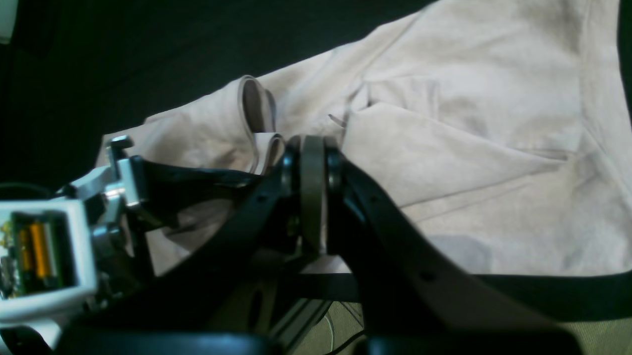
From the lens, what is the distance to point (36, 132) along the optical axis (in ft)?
1.302

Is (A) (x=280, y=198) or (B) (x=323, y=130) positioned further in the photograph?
(B) (x=323, y=130)

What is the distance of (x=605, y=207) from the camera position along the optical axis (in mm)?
154

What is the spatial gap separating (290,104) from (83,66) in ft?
1.007

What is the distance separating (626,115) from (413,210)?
0.429 feet

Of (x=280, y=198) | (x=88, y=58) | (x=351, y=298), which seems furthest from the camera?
(x=88, y=58)

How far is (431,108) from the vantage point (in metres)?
0.179

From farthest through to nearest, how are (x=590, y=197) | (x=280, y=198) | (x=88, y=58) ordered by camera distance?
(x=88, y=58) → (x=590, y=197) → (x=280, y=198)

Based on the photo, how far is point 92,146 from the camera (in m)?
0.347

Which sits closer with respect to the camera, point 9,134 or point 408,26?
point 408,26

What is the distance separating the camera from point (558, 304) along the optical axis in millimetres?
169

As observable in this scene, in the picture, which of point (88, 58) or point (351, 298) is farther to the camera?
point (88, 58)

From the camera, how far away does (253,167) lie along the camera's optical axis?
23.4 cm

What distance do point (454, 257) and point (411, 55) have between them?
0.141 m

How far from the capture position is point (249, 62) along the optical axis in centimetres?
24.7

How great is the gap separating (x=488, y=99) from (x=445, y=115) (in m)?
0.026

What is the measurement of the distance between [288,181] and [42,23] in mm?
513

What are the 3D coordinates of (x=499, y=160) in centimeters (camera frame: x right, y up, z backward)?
(11.6, 1.1, -17.3)

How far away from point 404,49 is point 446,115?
2.05 inches

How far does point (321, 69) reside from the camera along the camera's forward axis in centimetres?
21.5

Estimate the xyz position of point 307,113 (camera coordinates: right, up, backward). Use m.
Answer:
(-0.007, 0.052, -0.222)

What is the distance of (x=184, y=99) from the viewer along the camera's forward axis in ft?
0.921

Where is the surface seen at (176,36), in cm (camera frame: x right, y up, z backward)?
(-14.3, 14.5, -28.0)
